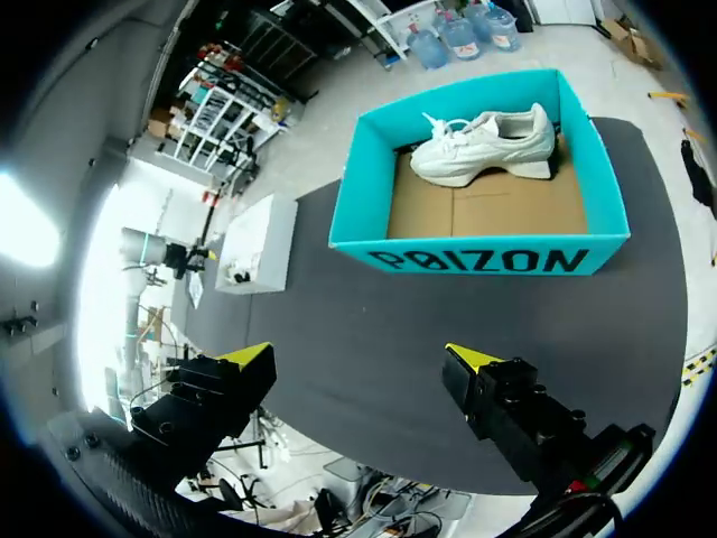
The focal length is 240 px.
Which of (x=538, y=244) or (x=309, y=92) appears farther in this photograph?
(x=309, y=92)

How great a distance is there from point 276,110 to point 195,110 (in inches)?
66.80

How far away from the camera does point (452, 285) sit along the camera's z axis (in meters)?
0.385

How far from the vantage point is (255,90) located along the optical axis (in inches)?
94.20

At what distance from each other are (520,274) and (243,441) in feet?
7.977

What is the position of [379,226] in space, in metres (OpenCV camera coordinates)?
(0.037, -0.074, 0.465)

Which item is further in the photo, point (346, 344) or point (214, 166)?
point (214, 166)

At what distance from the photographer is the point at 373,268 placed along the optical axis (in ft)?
1.627

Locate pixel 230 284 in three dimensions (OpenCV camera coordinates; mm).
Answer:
(-458, 70, 746)

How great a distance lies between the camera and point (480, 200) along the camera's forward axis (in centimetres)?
38.1

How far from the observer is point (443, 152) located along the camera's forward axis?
1.203 ft

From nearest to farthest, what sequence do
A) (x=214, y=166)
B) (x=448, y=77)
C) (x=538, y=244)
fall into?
1. (x=538, y=244)
2. (x=448, y=77)
3. (x=214, y=166)

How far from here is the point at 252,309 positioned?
776 mm

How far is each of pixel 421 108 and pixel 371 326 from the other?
1.432 feet

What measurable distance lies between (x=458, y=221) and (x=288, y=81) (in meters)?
5.390

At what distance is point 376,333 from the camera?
1.484 ft

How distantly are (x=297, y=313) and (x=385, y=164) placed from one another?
1.431 feet

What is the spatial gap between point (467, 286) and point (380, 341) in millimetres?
195

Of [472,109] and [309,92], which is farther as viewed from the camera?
[309,92]

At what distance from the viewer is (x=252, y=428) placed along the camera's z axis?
1.662m

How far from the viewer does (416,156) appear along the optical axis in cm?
42.2

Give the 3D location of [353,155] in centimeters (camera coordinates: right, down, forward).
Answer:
(-1.3, -20.2, 40.8)

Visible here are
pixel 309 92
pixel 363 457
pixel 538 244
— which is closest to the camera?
pixel 538 244
